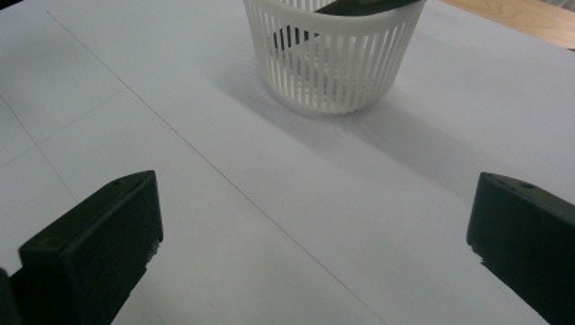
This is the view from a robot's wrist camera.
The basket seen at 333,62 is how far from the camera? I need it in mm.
About 210 mm.
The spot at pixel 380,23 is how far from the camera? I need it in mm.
About 183 mm.
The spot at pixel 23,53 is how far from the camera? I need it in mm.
About 339 mm.
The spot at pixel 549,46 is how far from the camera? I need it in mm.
About 291 mm.
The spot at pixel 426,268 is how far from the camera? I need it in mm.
About 194 mm.
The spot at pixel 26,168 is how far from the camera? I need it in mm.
About 255 mm.
